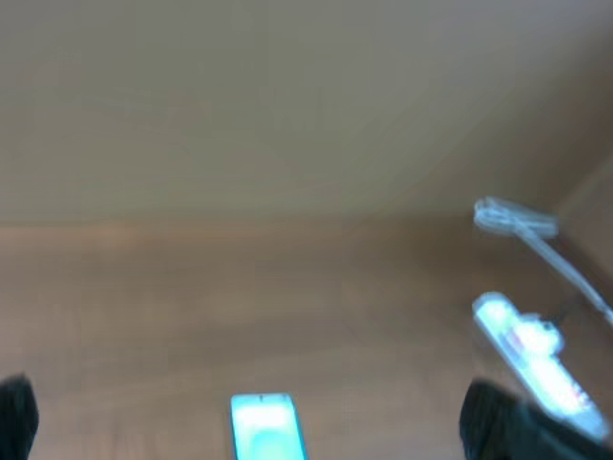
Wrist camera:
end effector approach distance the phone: 23.1 centimetres
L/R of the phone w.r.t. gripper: Right
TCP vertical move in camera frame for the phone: Down
